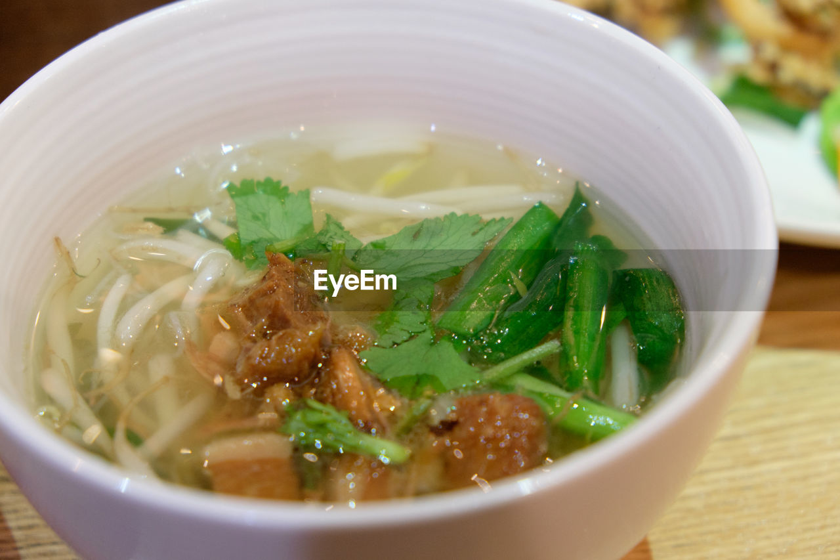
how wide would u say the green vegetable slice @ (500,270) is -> 0.9 centimetres
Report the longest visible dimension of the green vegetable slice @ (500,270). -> 3.0 centimetres
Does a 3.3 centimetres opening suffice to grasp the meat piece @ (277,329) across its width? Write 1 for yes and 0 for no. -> 1
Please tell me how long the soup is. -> 12.2 centimetres
